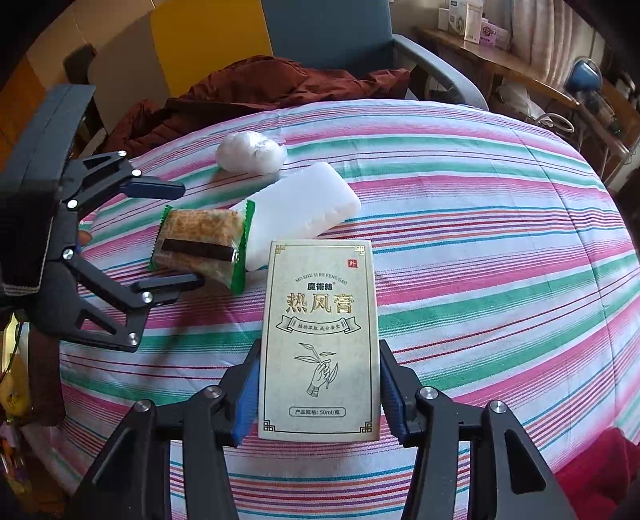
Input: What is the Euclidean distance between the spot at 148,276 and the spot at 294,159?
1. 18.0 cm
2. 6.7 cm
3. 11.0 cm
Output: 1. 18.0 cm
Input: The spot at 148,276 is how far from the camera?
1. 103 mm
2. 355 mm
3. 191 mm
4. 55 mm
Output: 3. 191 mm
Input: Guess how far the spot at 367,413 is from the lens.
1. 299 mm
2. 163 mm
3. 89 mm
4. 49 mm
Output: 3. 89 mm
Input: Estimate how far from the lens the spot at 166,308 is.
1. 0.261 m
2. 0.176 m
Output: 2. 0.176 m
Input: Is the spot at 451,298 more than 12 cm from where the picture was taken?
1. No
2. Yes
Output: 2. Yes
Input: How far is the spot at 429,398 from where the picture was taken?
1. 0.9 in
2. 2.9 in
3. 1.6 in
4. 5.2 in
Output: 2. 2.9 in
